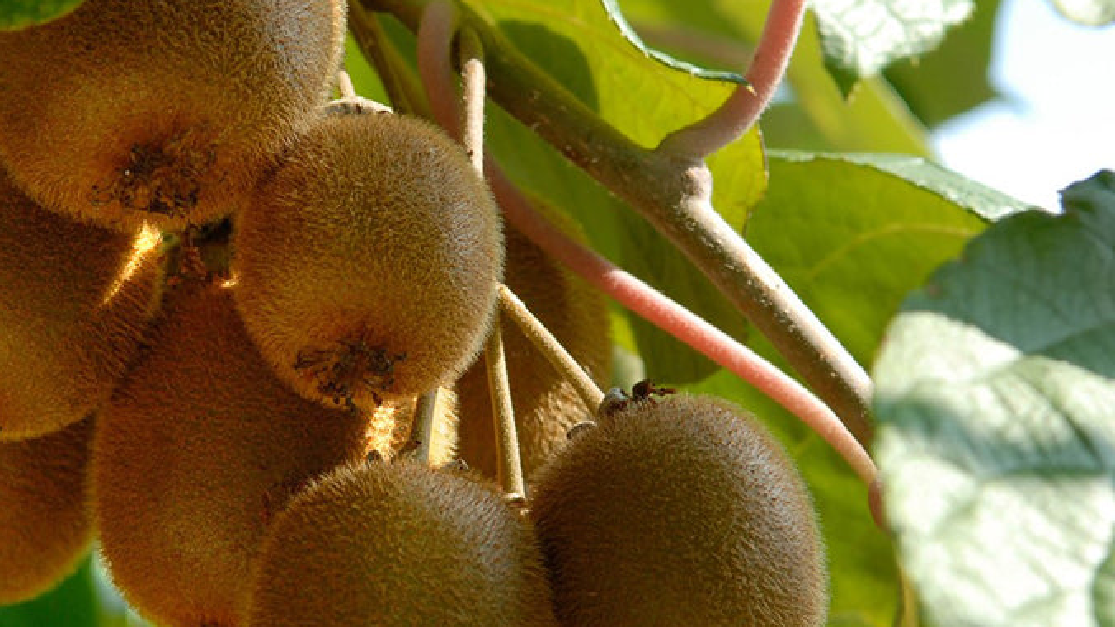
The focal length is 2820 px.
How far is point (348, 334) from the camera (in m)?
0.435
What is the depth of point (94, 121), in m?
0.435
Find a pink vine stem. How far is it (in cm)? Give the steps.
Pixel: (621, 279)
Opposite edges: (418, 56), (878, 502)
Span in pixels = √((878 - 418)² + (502 - 56)²) = 641 px
Real span ≈ 11.3 cm
Distance = focal length · real span / span in pixels = 2820 · 11.3 / 641 = 49.7 cm
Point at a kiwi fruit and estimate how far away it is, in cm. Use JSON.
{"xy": [207, 467], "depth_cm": 45.7}
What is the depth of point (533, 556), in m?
0.446
